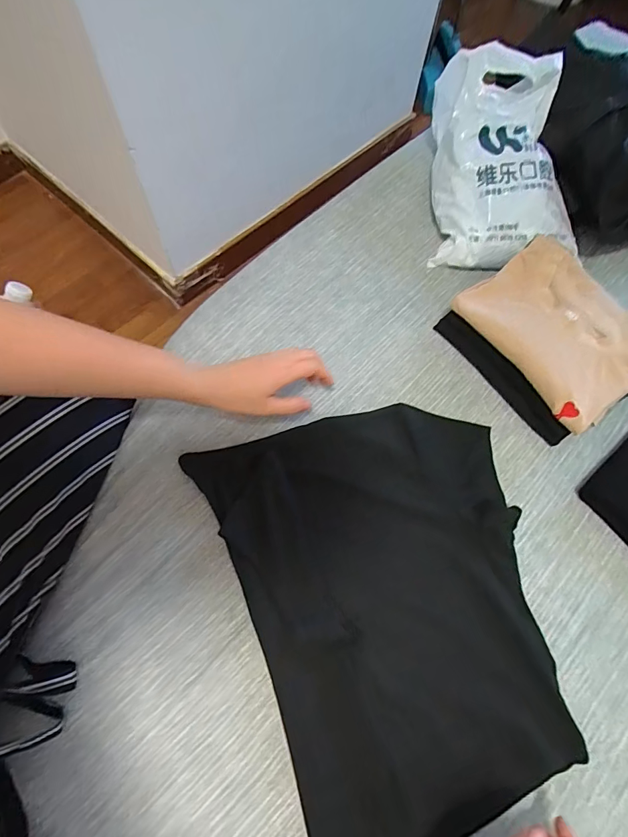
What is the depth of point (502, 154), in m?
0.537
